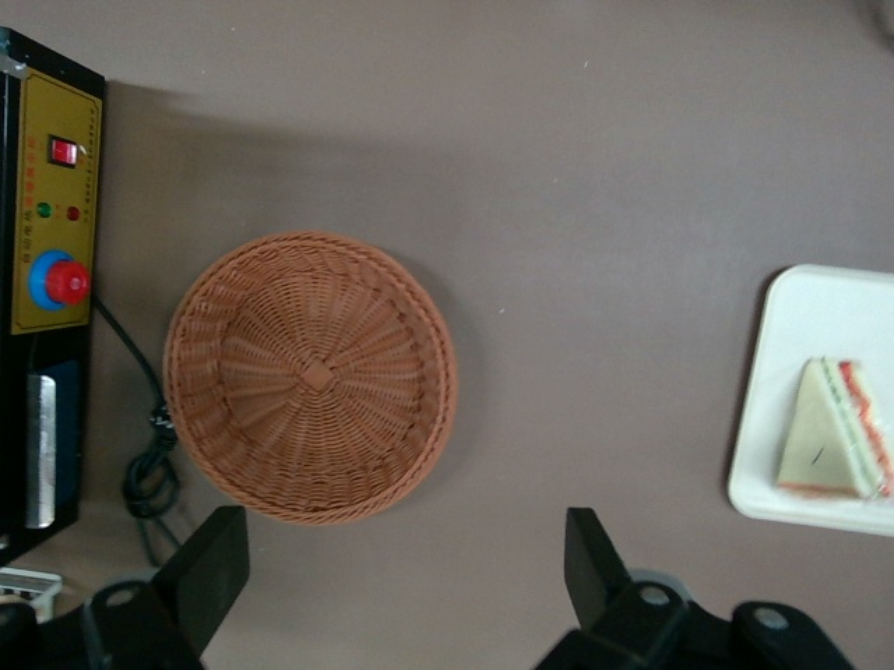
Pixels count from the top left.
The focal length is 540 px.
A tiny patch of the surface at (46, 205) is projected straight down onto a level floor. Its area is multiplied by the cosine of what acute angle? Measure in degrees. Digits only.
87
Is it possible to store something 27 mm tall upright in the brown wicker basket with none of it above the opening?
Yep.
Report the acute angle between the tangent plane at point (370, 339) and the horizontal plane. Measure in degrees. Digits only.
1
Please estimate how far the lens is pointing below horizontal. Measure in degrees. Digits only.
82
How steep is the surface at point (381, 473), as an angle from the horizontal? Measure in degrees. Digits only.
56
